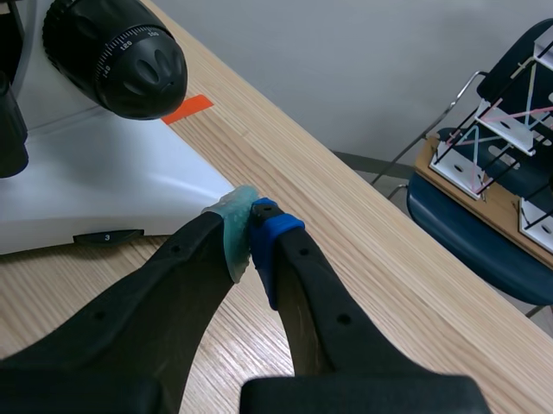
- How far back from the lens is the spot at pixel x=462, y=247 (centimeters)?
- 81.3 cm
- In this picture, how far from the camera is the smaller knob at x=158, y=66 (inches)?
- 6.2 in
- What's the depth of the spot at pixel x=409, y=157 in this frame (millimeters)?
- 1309 mm
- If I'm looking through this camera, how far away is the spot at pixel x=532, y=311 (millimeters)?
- 853 mm
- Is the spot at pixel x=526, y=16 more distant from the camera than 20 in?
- Yes
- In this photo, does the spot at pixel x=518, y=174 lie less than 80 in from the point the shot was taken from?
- Yes
